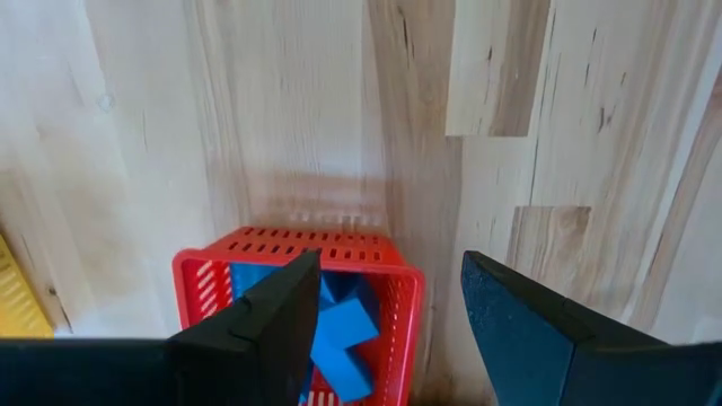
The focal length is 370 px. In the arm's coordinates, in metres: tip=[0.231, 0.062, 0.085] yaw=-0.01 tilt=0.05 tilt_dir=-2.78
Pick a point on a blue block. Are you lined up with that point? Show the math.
Blue block: at (346, 326)
Going straight down, the gripper lands at: (390, 172)
Error right in the picture ~ -0.024 m
Error up in the picture ~ -0.081 m
Picture right, in the arm's axes = (cos(yaw), sin(yaw)) = (cos(-0.01), sin(-0.01)) = (1.000, -0.010)
Picture up, in the arm's axes = (-sin(yaw), cos(yaw)) = (0.010, 1.000)
Move = error right * picture right + error up * picture up = -0.024 * (1.000, -0.010) + (-0.081) * (0.010, 1.000) = (-0.025, -0.081) m
Target = tip + move = (0.231, 0.062) + (-0.025, -0.081) = (0.206, -0.019) m
Length of the move = sqrt((-0.025)**2 + (-0.081)**2) = 0.085 m
Lined up (within 0.02 m)? 0.085 >= 0.02, so no
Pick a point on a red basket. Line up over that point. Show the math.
Red basket: at (354, 253)
Going straight down, the gripper lands at: (390, 172)
Error right in the picture ~ -0.019 m
Error up in the picture ~ -0.032 m
Picture right, in the arm's axes = (cos(yaw), sin(yaw)) = (cos(-0.01), sin(-0.01)) = (1.000, -0.010)
Picture up, in the arm's axes = (-sin(yaw), cos(yaw)) = (0.010, 1.000)
Move = error right * picture right + error up * picture up = -0.019 * (1.000, -0.010) + (-0.032) * (0.010, 1.000) = (-0.019, -0.032) m
Target = tip + move = (0.231, 0.062) + (-0.019, -0.032) = (0.212, 0.030) m
Length of the move = sqrt((-0.019)**2 + (-0.032)**2) = 0.037 m
Lined up to begin with (within 0.02 m)? 0.037 >= 0.02, so no
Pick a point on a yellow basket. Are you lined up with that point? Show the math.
Yellow basket: at (24, 320)
Going straight down, the gripper lands at: (390, 172)
Error right in the picture ~ -0.231 m
Error up in the picture ~ -0.090 m
Picture right, in the arm's axes = (cos(yaw), sin(yaw)) = (cos(-0.01), sin(-0.01)) = (1.000, -0.010)
Picture up, in the arm's axes = (-sin(yaw), cos(yaw)) = (0.010, 1.000)
Move = error right * picture right + error up * picture up = -0.231 * (1.000, -0.010) + (-0.090) * (0.010, 1.000) = (-0.232, -0.088) m
Target = tip + move = (0.231, 0.062) + (-0.232, -0.088) = (-0.001, -0.026) m
Length of the move = sqrt((-0.232)**2 + (-0.088)**2) = 0.248 m
Lined up (within 0.02 m)? 0.248 >= 0.02, so no
